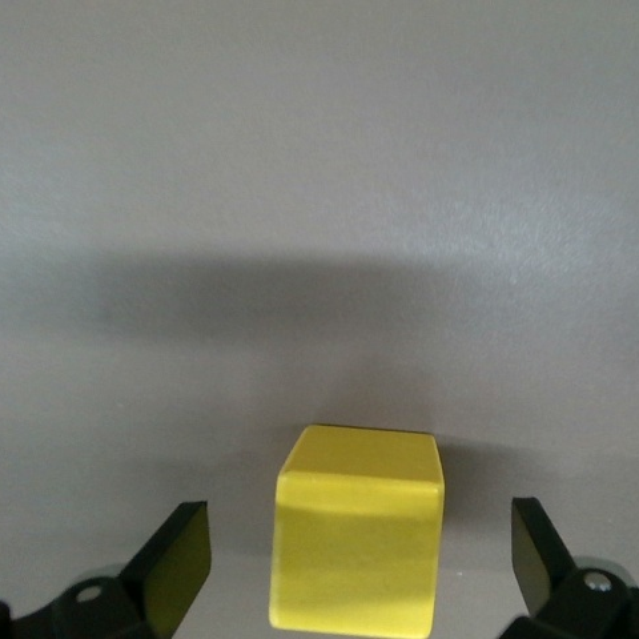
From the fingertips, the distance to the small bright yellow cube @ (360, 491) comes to 0.6 inches.
